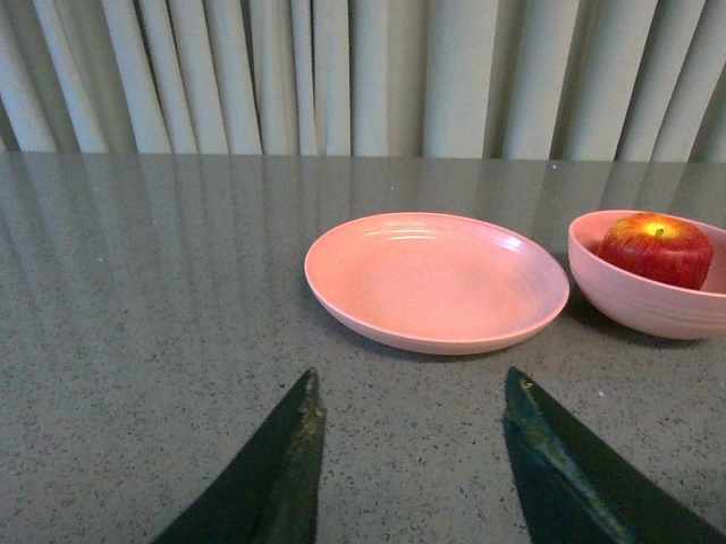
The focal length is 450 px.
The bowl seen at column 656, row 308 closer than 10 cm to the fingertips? Nope
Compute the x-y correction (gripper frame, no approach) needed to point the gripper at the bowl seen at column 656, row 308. Right by 17.1 cm, down by 8.4 cm
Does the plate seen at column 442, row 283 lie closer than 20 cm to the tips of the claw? Nope
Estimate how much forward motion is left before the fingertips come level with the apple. Approximately 19.4 cm
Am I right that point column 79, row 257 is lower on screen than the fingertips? Nope
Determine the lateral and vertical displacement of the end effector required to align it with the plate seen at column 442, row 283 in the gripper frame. Right by 5.6 cm, down by 11.7 cm
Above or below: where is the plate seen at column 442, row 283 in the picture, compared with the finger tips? Above
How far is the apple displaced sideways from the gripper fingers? Right by 19.3 cm
